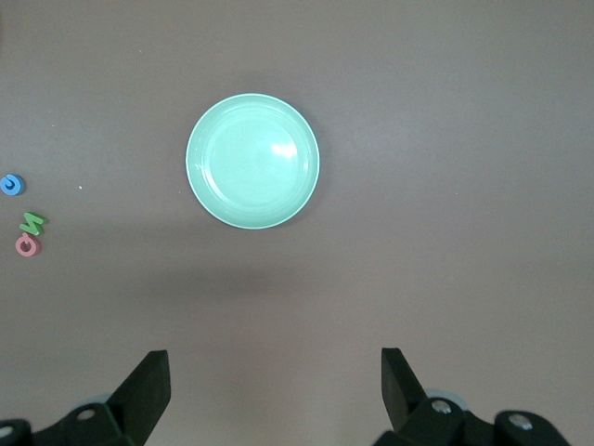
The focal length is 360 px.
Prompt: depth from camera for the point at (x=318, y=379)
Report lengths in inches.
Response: 23.6

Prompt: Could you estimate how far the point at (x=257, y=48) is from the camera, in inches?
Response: 20.9

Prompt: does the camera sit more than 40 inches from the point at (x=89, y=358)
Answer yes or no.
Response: no

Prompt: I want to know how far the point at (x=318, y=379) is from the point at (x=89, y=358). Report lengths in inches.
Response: 15.3

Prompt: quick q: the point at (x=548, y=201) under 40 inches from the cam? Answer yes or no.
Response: yes

